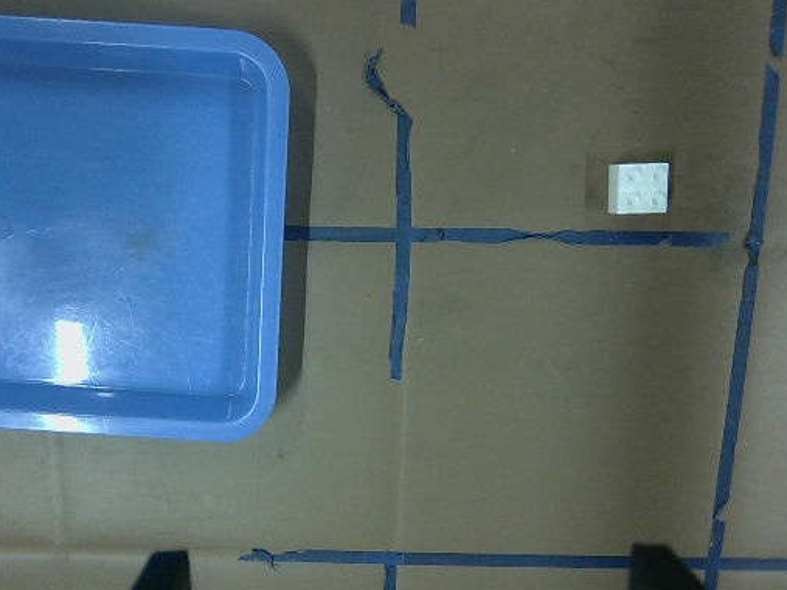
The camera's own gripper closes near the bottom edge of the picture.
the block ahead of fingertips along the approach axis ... 31.0 centimeters
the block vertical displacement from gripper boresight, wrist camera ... up by 10.5 centimeters
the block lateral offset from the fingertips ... right by 16.9 centimeters
